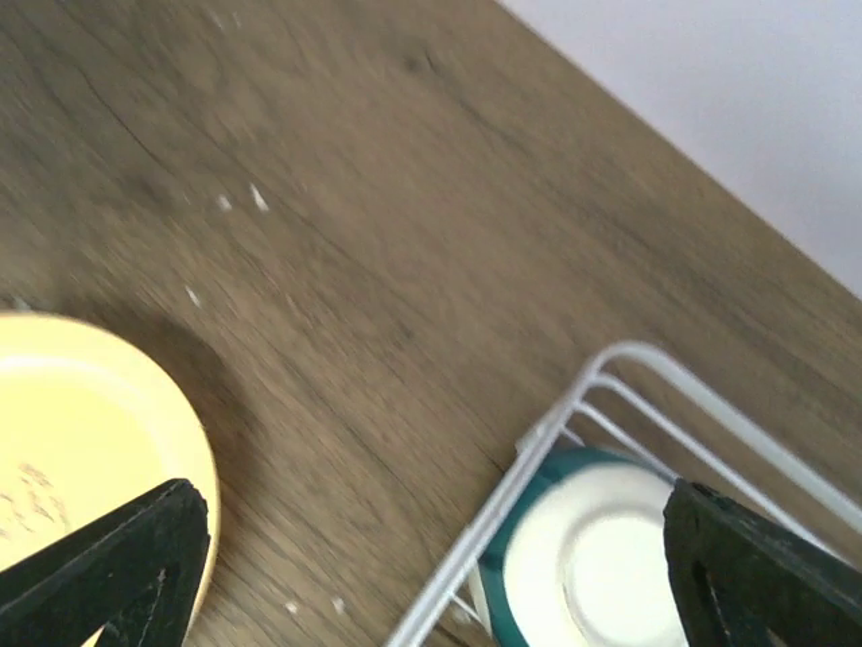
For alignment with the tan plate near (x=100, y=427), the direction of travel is left.
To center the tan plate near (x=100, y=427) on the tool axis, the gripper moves 17.0 cm left and 8.8 cm down.
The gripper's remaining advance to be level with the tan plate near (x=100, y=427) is 14.2 cm.
